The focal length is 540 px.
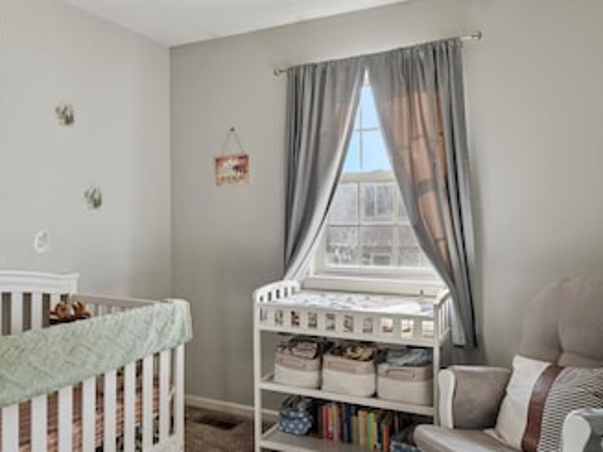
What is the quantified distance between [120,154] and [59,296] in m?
0.92

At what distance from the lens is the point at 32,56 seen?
263 centimetres

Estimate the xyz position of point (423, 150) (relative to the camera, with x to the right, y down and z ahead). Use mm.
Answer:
(609, -383, 2775)

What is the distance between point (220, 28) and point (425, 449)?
2530mm

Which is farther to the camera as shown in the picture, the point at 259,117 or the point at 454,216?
the point at 259,117

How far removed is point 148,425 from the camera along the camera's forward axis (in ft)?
7.63

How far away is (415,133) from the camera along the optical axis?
279cm

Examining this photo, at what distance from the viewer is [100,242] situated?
120 inches

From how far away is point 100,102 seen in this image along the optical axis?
9.95 feet

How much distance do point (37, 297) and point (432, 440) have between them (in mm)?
1946

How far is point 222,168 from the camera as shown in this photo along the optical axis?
3.40 meters

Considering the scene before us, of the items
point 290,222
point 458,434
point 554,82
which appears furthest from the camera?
point 290,222

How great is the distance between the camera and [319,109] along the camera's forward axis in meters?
3.03

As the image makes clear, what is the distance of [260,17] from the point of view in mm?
3085

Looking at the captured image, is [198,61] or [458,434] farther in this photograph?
[198,61]

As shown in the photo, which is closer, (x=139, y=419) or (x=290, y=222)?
(x=139, y=419)

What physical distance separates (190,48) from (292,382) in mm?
2193

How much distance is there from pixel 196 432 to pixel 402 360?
4.41 ft

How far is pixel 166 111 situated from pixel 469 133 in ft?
6.29

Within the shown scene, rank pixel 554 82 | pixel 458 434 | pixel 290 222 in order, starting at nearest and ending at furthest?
pixel 458 434
pixel 554 82
pixel 290 222

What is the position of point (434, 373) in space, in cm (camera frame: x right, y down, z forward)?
(59, 66, 245)

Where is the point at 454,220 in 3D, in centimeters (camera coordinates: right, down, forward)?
(74, -3, 269)

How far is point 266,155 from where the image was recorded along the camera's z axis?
10.7 ft
